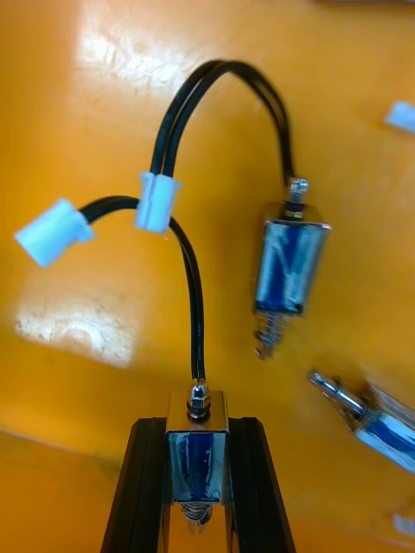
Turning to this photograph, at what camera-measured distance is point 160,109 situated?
0.093 meters

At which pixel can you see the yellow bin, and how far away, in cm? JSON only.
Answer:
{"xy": [86, 346], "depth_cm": 12.3}

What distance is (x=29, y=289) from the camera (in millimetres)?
116

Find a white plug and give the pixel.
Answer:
(54, 231)

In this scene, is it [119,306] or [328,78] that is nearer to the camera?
[328,78]

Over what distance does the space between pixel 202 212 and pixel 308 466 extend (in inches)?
4.57

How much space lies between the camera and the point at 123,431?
138mm

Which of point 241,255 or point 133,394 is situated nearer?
point 241,255

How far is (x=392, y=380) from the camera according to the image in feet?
0.403

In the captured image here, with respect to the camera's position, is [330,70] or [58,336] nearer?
[330,70]

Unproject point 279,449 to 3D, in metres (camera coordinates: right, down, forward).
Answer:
(0.033, 0.075, 0.138)

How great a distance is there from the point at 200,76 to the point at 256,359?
3.62 inches

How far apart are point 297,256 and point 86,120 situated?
0.070 meters

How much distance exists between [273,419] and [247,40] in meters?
0.128

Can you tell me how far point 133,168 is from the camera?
99 mm

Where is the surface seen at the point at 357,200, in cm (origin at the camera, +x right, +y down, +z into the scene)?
(4.7, -2.0, 10.0)

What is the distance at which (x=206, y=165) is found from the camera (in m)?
0.098

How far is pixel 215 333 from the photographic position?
119mm

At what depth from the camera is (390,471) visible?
14.0cm
